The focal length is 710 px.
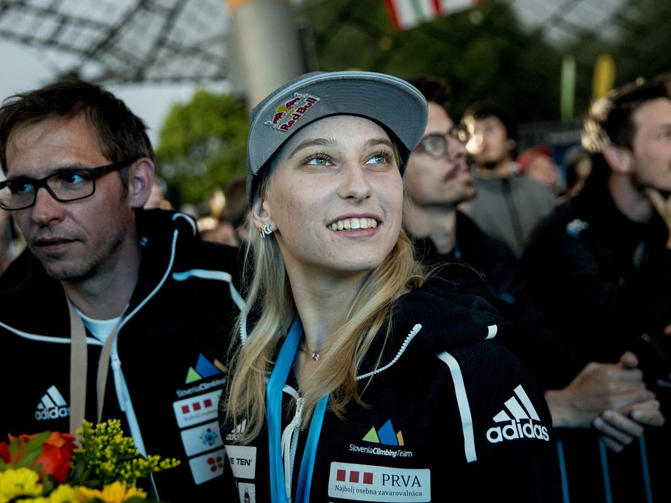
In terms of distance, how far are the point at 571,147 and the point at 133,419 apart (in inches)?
722

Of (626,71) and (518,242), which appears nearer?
(518,242)

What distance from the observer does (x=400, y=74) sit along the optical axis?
109 ft

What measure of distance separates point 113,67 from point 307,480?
3616cm

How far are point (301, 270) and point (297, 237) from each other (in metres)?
0.18

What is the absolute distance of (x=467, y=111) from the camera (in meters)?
8.08

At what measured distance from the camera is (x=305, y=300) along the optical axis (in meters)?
2.27

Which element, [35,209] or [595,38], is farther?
[595,38]

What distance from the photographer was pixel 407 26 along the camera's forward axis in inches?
297

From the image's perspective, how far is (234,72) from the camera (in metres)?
6.81

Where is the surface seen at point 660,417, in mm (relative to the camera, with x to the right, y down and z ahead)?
(1134, 579, 2455)

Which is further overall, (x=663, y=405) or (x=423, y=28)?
(x=423, y=28)

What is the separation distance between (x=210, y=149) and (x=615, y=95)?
3410 centimetres

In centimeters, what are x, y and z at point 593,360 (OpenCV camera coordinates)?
(110, 47, 300)

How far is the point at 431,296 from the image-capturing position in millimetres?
1922

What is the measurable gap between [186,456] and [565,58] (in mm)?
46278

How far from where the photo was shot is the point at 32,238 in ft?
8.88

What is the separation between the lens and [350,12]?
118 feet

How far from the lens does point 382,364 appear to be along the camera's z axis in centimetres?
190

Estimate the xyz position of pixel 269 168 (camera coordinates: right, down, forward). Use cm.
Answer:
(-21, -26, 223)

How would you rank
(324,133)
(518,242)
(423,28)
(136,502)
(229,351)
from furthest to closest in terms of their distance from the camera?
(423,28), (518,242), (229,351), (324,133), (136,502)

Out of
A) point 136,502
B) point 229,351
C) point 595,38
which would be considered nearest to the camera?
point 136,502

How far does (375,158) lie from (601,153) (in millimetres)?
2151
